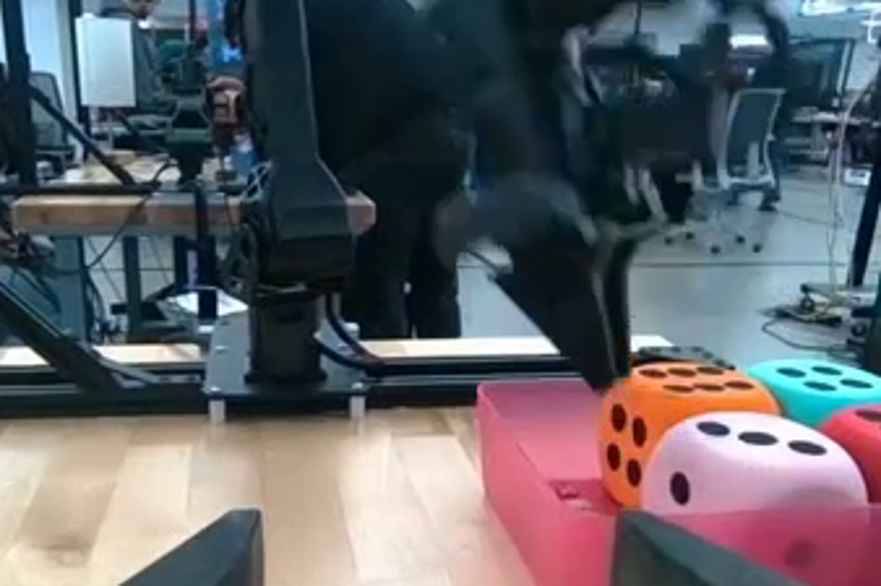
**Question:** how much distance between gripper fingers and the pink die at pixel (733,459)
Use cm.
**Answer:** From the end effector fingertips to the pink die at pixel (733,459) it is 32.7 centimetres.

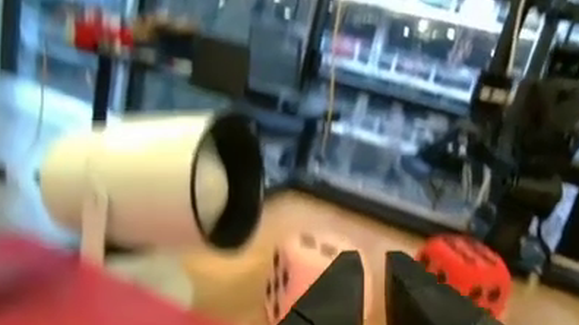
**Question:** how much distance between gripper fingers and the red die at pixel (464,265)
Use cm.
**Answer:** From the end effector fingertips to the red die at pixel (464,265) it is 38.5 centimetres.

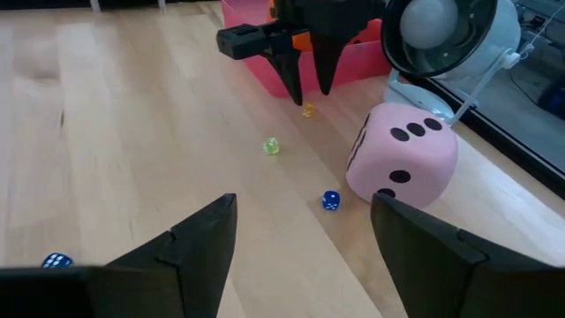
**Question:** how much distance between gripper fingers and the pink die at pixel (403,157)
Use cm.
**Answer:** From the end effector fingertips to the pink die at pixel (403,157) it is 15.8 centimetres.

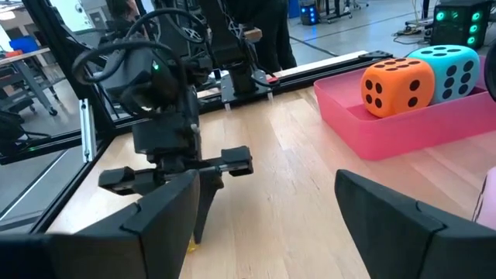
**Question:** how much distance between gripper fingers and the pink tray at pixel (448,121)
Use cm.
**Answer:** From the end effector fingertips to the pink tray at pixel (448,121) it is 32.2 centimetres.

